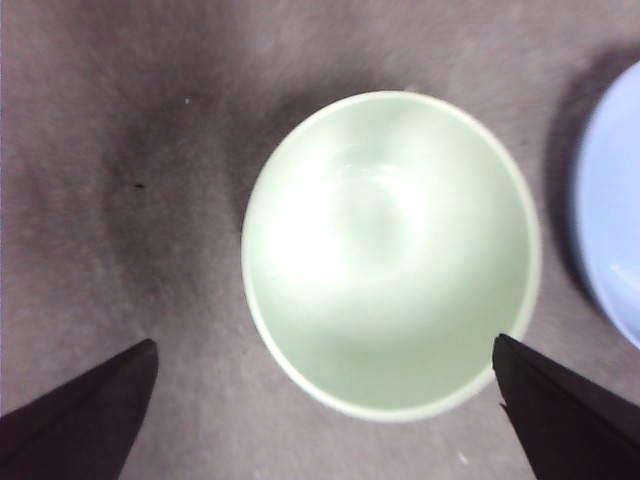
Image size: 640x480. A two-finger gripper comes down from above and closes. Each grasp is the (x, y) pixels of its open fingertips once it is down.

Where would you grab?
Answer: [[247, 396], [336, 245]]

